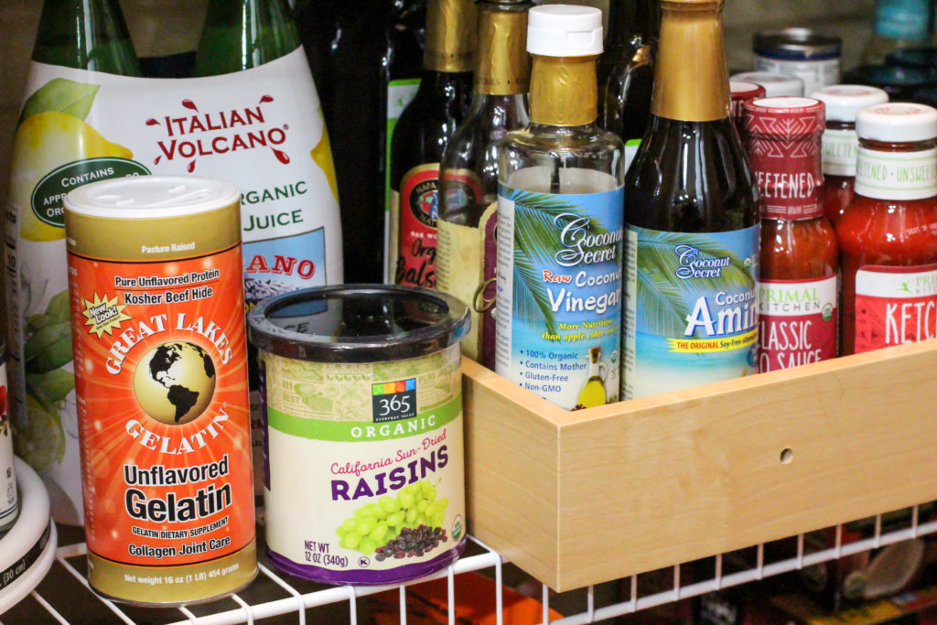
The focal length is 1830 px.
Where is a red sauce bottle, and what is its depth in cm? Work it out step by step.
Pixel: (791, 234)
Edges: (784, 98), (802, 363)
Apparent size = √((802 − 784)² + (363 − 98)²) = 266 px
True size ≈ 14.0 cm
Depth = focal length × true size ÷ apparent size = 1830 × 14.0 ÷ 266 = 96.3 cm
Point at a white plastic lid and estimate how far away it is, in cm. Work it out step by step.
Pixel: (151, 197)
Edges: (65, 200), (239, 193)
Apparent size = √((239 − 65)² + (200 − 193)²) = 174 px
True size ≈ 8.1 cm
Depth = focal length × true size ÷ apparent size = 1830 × 8.1 ÷ 174 = 85.2 cm
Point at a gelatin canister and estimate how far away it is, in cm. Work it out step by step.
Pixel: (162, 386)
Edges: (147, 177), (173, 603)
Apparent size = √((173 − 147)² + (603 − 177)²) = 427 px
True size ≈ 20.0 cm
Depth = focal length × true size ÷ apparent size = 1830 × 20.0 ÷ 427 = 85.7 cm
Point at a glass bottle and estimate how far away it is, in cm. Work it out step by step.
Pixel: (559, 219)
Edges: (556, 404), (565, 5)
Apparent size = √((565 − 556)² + (404 − 5)²) = 399 px
True size ≈ 19.6 cm
Depth = focal length × true size ÷ apparent size = 1830 × 19.6 ÷ 399 = 89.9 cm
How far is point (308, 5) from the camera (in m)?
1.065
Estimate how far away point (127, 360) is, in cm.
84.5
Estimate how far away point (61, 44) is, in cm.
93.3
